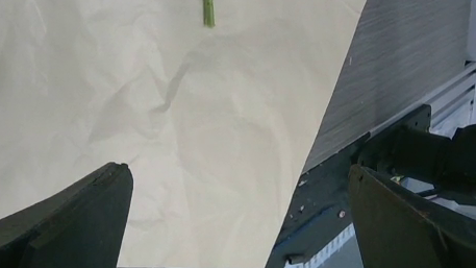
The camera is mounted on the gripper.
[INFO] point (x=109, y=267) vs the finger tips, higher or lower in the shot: lower
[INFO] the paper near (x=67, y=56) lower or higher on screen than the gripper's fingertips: higher
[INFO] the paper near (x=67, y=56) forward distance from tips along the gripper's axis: 9.1 cm
